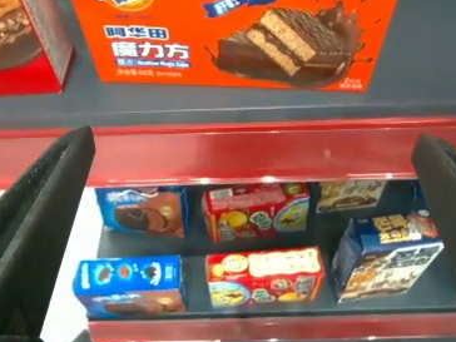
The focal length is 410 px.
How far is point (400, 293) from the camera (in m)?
0.570
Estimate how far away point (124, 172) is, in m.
0.262
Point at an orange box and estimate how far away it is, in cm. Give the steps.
Position in the image: (229, 11)
Edges: (78, 15), (390, 15)
Apparent size = 390 − 78 = 312 px
Actual size ≈ 16.8 cm
Distance = focal length × actual size / apparent size = 410 × 16.8 / 312 = 22.1 cm
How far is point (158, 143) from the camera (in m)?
0.252
